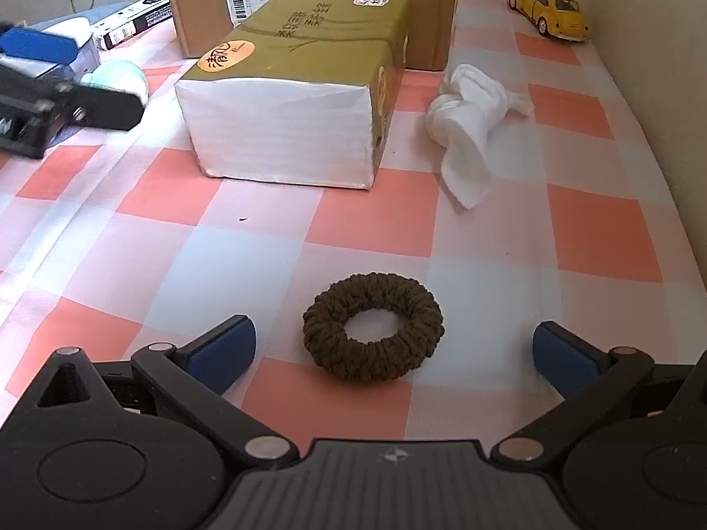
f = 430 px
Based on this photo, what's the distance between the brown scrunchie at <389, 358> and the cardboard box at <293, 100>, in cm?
Roughly 11.2 cm.
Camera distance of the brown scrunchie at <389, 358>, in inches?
It's roughly 5.3 in from the lens.
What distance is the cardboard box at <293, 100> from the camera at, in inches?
The camera is 6.9 in from the cardboard box at <293, 100>.
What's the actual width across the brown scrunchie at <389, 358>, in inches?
That'd be about 1.9 in.
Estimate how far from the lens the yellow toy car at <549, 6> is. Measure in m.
I'd estimate 0.357 m.
